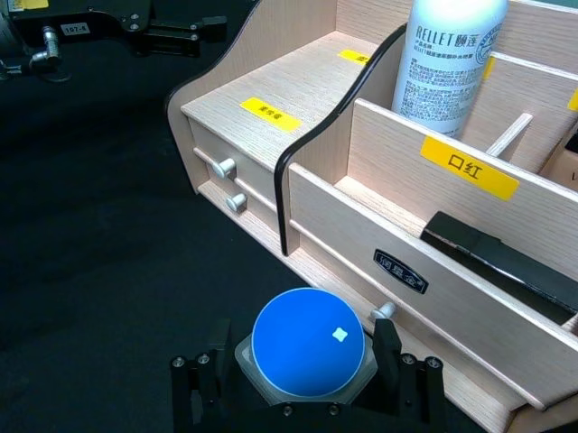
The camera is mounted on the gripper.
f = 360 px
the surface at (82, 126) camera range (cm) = 39.5
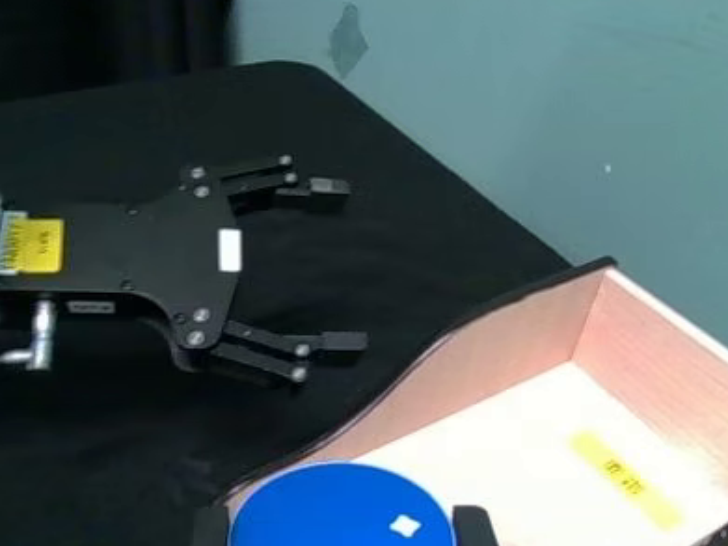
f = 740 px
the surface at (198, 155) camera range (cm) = 63.6
